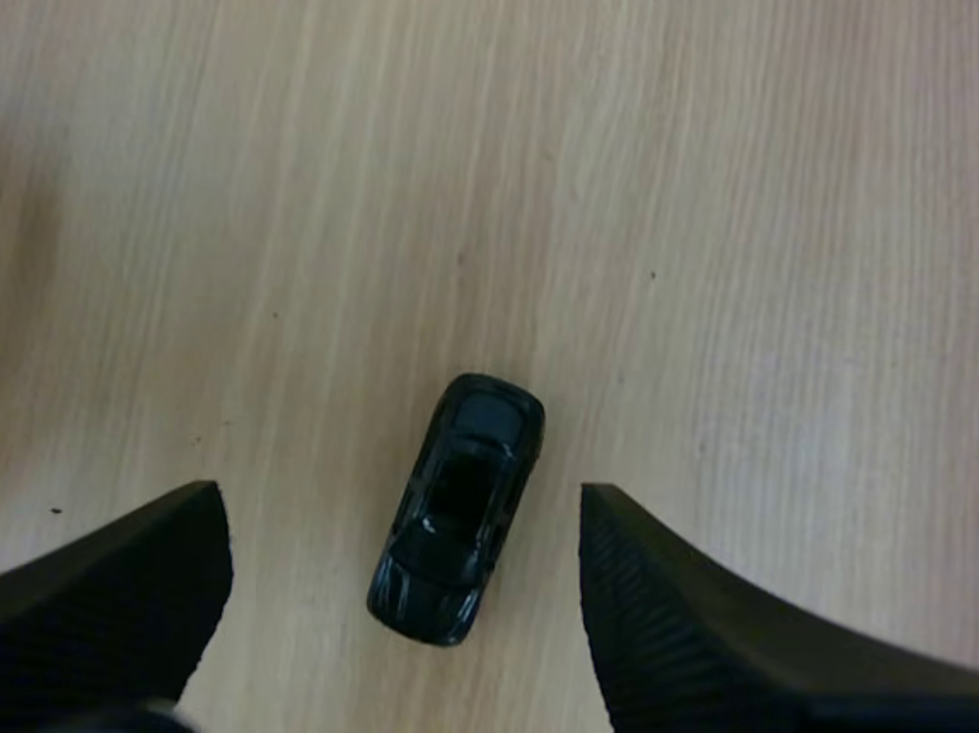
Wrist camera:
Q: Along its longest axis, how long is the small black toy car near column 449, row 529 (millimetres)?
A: 67 millimetres end to end.
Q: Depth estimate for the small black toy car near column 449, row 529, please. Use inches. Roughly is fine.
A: It's about 6 inches away.
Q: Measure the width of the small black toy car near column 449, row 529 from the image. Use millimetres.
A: Roughly 26 millimetres.
